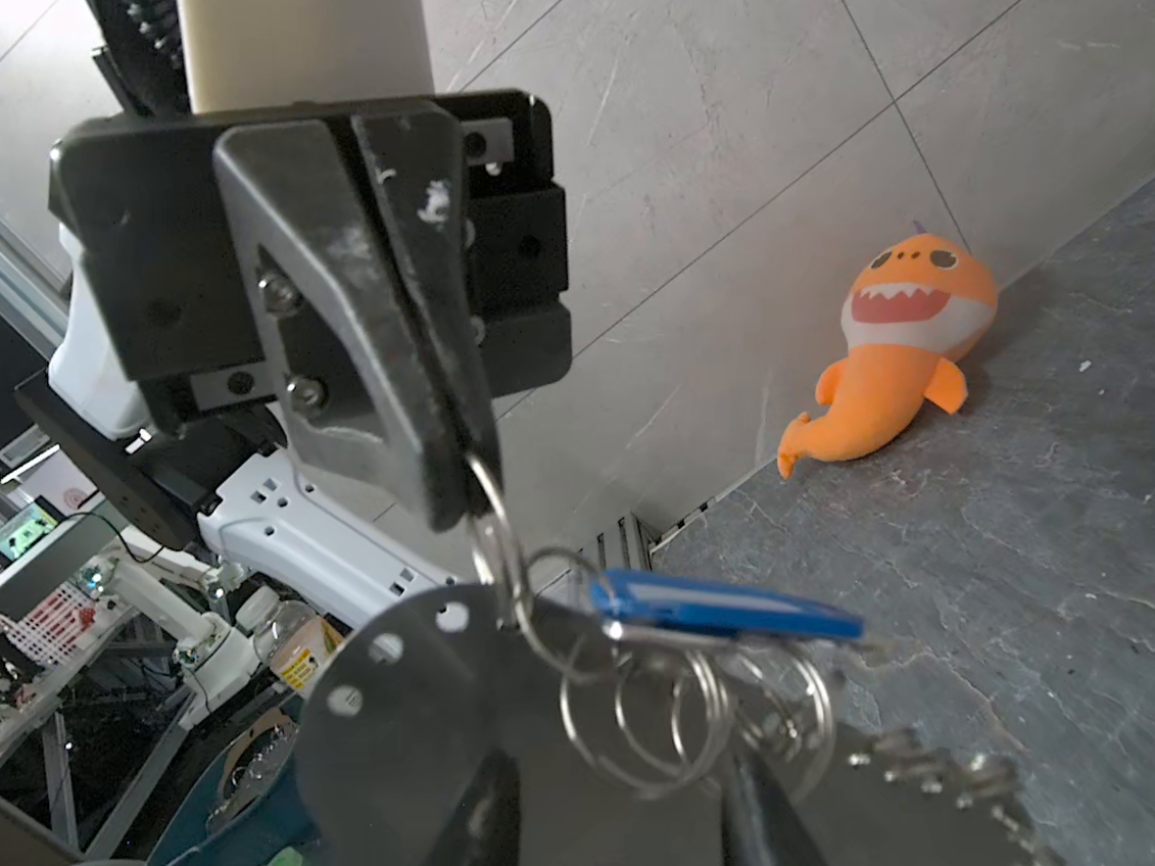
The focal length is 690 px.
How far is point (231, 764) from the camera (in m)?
0.828
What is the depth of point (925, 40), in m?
0.647
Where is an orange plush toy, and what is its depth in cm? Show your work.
Position in the image: (919, 308)
Endpoints: (855, 458), (954, 244)
Size in the image = √((954 - 855)² + (458 - 244)²) = 236 px
Actual size ≈ 18.6 cm
Distance = focal length · actual size / size in the image = 690 · 18.6 / 236 = 54.4 cm
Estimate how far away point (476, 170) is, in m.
0.172
